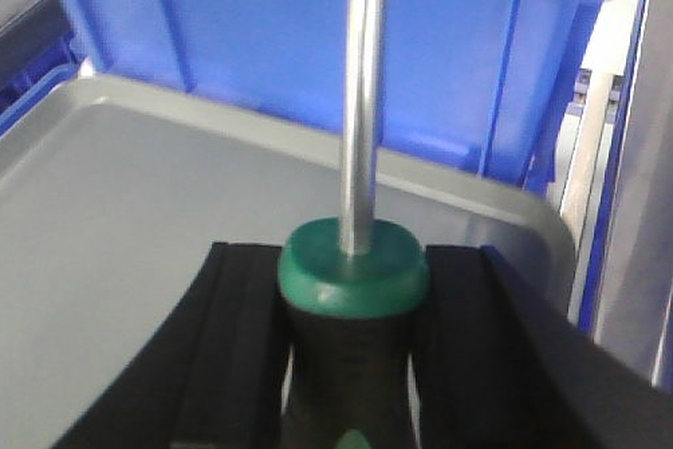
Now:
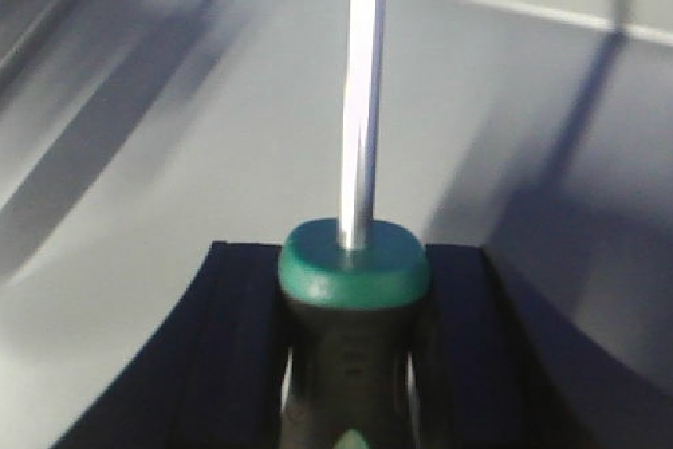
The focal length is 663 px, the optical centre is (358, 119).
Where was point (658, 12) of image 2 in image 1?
[434, 182]
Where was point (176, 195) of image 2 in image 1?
[154, 270]
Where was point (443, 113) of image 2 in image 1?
hidden
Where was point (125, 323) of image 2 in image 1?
[122, 347]
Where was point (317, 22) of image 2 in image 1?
[246, 172]
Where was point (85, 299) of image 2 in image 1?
[88, 334]
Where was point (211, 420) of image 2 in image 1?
on the gripper
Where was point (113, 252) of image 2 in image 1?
[108, 305]
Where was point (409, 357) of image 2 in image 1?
on the gripper
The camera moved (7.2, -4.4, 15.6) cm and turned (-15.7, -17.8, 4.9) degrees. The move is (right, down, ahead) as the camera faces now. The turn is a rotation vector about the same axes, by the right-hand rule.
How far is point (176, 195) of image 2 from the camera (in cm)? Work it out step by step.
Match in image 1: (154, 270)
Lens distortion: small
Corrected for the turn = (154, 270) rotated by (15.7, 17.8, -4.9) degrees = (374, 89)
Parallax in x = 374 - 176 = 198 px
Pixels from centre = 374 - 358 = 16 px
Depth = (focal length * move right - pixels from centre * move ahead) / parallax = (663 * 7.2 - 16 * 15.6) / 198 = (4773.6 - 249.6) / 198 = 4524 / 198 = 22.8 cm
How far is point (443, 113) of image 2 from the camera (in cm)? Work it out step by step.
Match in image 1: hidden, so can't triangulate
Depth ≈ 20.9 cm
